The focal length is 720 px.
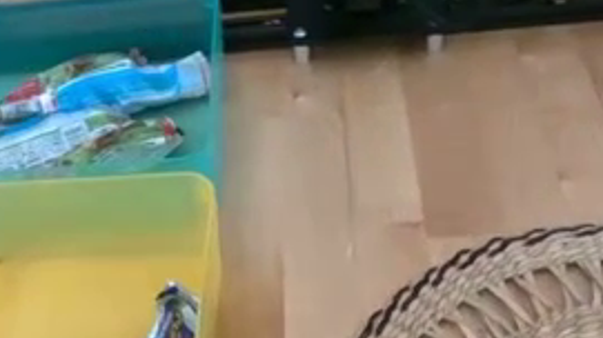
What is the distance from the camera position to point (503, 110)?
54.1 centimetres

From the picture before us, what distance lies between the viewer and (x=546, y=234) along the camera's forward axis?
456mm

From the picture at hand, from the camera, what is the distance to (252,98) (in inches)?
22.60

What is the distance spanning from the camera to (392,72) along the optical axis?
0.581 m

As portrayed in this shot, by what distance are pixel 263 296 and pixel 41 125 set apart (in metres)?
0.213

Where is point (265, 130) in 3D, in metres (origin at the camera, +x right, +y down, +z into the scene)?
(-0.027, -0.028, 0.549)

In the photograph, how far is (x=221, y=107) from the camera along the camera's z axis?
1.738 ft

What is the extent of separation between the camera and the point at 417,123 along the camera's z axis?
1.772 feet

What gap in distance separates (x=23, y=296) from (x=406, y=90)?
12.44 inches

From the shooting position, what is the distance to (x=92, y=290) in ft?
1.517

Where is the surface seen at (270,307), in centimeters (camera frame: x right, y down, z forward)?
(-2.0, 8.7, 44.2)

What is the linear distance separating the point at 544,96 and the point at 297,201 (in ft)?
0.671

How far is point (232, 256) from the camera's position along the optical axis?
0.472 metres

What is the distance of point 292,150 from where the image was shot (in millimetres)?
534

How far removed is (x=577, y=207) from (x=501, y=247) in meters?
0.063

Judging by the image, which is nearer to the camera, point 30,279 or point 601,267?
point 601,267

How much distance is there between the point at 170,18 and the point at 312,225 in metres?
0.212

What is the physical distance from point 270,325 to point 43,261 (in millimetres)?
166

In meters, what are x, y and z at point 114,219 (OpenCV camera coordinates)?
(-0.121, 0.033, 0.466)
